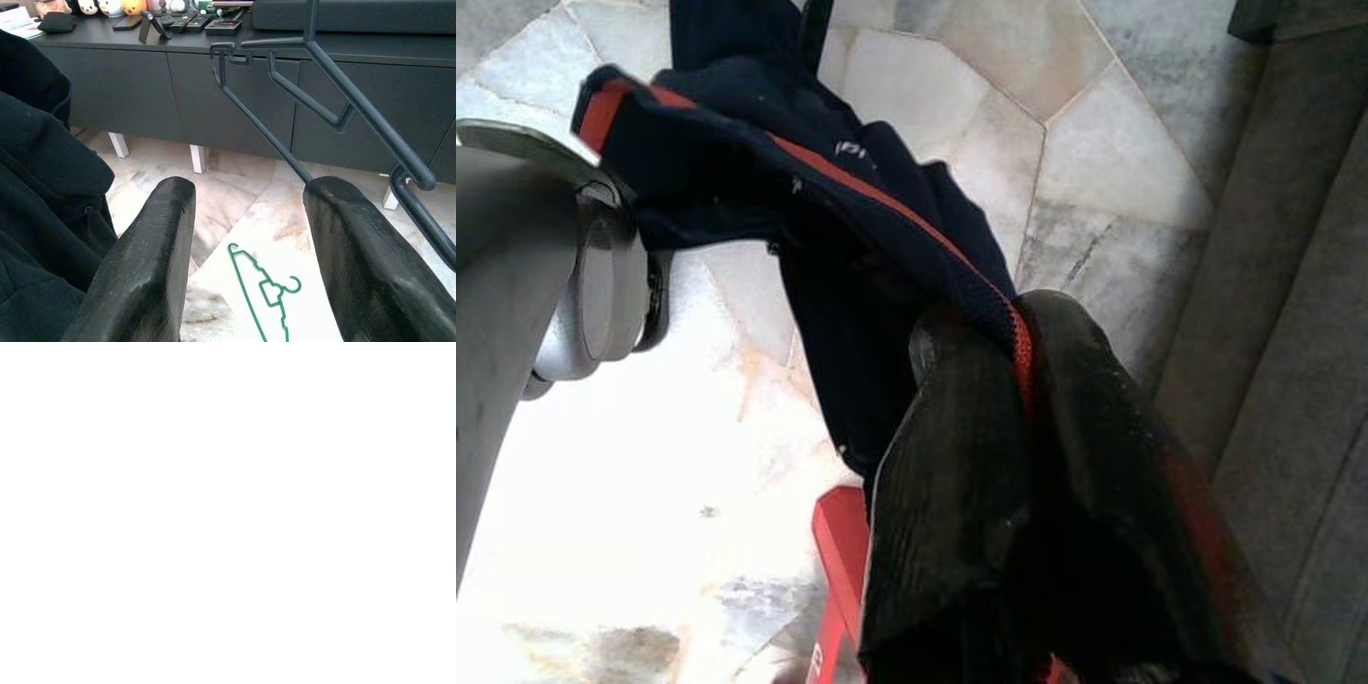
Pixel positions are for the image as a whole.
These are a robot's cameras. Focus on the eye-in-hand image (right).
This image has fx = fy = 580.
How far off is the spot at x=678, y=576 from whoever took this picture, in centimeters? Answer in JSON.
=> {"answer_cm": 66.0}
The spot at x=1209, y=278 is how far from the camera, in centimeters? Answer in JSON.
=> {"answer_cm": 59.4}
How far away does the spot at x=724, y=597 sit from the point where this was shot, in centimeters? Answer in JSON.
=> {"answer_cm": 68.3}
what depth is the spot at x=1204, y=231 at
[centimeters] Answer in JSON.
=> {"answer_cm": 69.6}
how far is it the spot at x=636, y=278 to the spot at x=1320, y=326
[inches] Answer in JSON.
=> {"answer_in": 19.3}
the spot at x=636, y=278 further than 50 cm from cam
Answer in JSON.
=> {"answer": false}
